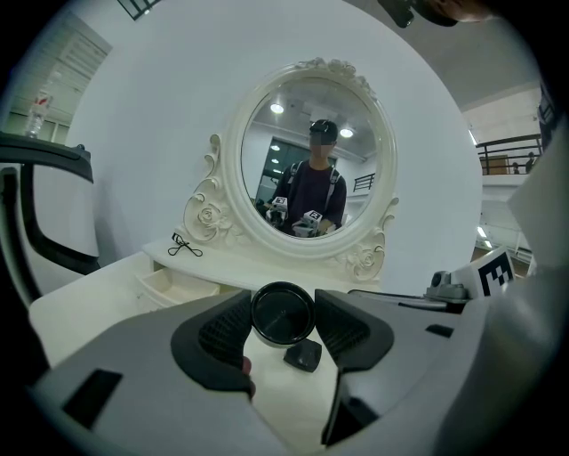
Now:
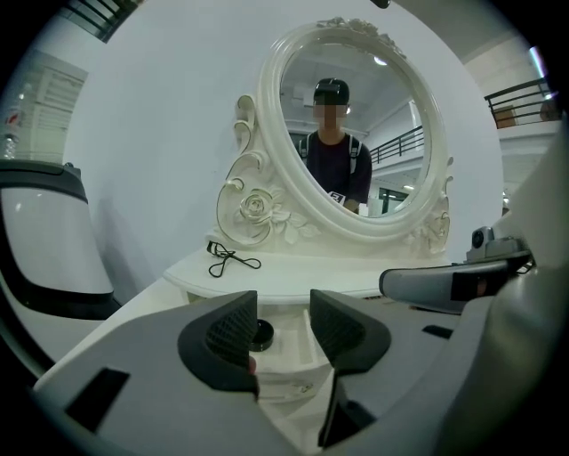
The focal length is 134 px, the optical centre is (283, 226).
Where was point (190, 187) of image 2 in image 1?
[171, 191]
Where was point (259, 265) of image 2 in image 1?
[200, 254]
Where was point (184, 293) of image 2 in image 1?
[151, 261]
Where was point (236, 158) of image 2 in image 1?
[202, 179]
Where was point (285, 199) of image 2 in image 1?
[230, 214]
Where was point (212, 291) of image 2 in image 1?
[169, 263]
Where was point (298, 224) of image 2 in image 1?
[235, 233]
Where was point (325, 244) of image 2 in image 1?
[254, 251]
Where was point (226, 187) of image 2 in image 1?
[192, 198]
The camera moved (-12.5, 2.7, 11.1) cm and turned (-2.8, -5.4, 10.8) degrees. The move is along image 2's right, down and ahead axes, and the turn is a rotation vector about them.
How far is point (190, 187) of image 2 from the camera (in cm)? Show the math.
Same point in image 1: (171, 191)
Lens distortion: too large to triangulate
Depth by eye ≈ 27.0 cm
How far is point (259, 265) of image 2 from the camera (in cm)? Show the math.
Same point in image 1: (200, 254)
Lens distortion: too large to triangulate
Depth by eye ≈ 22.2 cm
